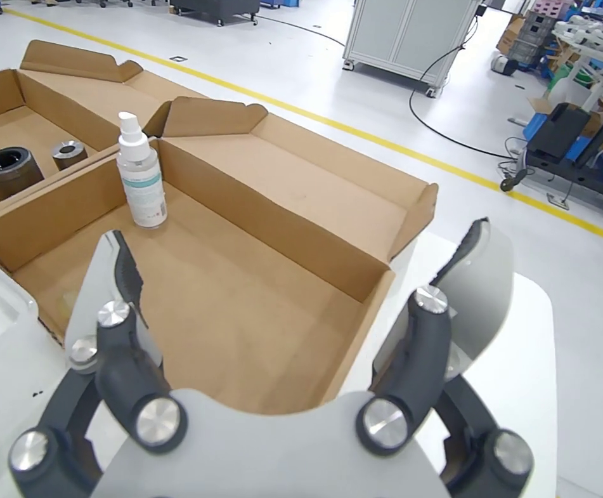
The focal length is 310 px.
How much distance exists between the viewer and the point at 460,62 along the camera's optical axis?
3482mm

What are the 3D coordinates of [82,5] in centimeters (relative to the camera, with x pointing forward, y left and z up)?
(286.0, 247.1, 272.4)

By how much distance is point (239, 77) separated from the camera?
83.71 inches

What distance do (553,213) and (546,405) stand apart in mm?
1837

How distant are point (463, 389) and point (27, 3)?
4775 mm

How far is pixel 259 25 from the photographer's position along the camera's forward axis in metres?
3.324

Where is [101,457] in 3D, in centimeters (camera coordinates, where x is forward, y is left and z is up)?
(22.7, 15.0, -15.7)

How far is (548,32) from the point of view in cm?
335.0

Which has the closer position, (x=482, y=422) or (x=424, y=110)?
(x=482, y=422)

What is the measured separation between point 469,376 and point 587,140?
224.4 centimetres

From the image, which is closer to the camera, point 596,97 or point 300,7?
point 596,97

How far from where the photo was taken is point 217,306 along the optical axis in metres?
0.315

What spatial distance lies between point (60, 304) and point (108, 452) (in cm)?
14.4

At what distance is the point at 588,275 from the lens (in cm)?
141.2

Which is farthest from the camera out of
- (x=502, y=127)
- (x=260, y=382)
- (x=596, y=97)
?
(x=502, y=127)

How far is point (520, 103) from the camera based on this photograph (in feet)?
9.289

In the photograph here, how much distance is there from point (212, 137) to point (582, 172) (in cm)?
225.7

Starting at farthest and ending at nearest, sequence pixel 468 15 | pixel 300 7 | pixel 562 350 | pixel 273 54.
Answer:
pixel 300 7 → pixel 273 54 → pixel 468 15 → pixel 562 350

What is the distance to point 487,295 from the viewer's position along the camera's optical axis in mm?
88

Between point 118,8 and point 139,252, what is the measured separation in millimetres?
4220

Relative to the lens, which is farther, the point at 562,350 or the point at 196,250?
the point at 562,350

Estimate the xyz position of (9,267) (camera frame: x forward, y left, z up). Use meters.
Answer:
(0.285, 0.298, -0.021)

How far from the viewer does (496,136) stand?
2194mm
